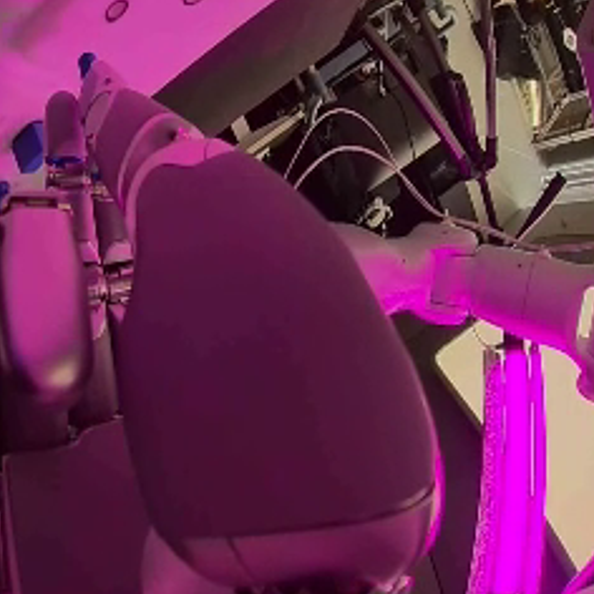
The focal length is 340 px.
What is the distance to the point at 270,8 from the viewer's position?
0.251m

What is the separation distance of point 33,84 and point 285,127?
1.507m

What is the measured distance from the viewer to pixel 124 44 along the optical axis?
0.143 metres

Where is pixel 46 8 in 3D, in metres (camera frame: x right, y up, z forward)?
(-0.092, 0.090, 0.083)

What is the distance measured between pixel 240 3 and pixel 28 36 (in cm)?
16.0

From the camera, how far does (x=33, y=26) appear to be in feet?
0.282

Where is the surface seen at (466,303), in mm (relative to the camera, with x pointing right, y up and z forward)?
(256, -16, 499)

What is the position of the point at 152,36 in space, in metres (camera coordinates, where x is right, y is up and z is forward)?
(-0.077, 0.121, 0.157)

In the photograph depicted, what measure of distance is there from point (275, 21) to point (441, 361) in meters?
2.629

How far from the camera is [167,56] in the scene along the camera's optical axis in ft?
0.643

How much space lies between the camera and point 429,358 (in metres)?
2.679

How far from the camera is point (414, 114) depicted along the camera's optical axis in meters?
1.377

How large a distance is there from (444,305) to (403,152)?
3.548 feet

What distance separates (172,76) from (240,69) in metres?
0.139

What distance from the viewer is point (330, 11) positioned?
37.9 centimetres

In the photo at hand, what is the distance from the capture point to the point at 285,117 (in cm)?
150.1

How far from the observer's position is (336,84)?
1355 mm

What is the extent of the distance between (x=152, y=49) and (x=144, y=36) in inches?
0.81
